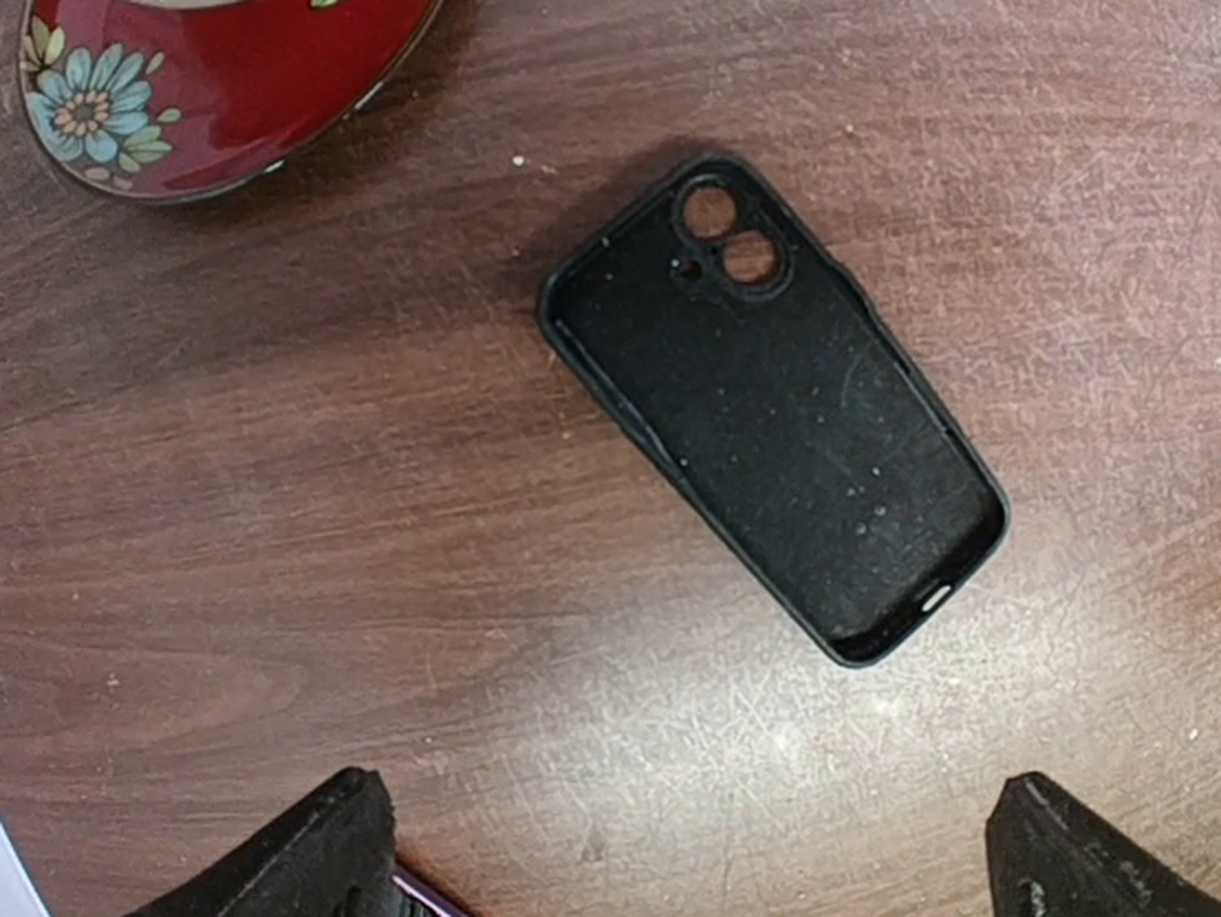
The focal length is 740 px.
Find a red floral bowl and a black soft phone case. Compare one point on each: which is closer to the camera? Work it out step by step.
Red floral bowl: at (159, 104), depth ≈ 17.2 cm
Black soft phone case: at (770, 395), depth ≈ 21.3 cm
Compare the depths: 17.2 < 21.3
Closer to the camera: red floral bowl
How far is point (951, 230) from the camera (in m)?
0.219
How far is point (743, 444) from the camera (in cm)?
21.3
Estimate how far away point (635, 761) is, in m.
0.220
